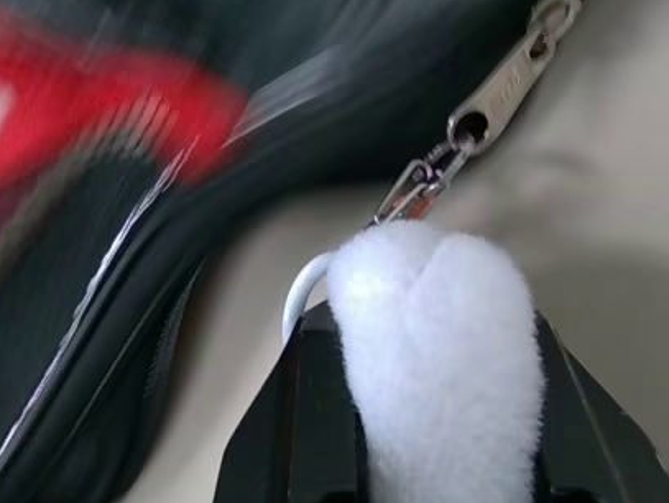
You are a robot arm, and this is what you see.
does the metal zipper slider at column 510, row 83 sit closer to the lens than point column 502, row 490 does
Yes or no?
no
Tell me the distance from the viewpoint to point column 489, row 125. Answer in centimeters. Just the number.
11
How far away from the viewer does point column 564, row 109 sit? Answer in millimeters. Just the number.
114
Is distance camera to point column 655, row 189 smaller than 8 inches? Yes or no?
yes
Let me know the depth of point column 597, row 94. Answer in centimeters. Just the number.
11
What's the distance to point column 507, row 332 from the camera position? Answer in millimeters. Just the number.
67
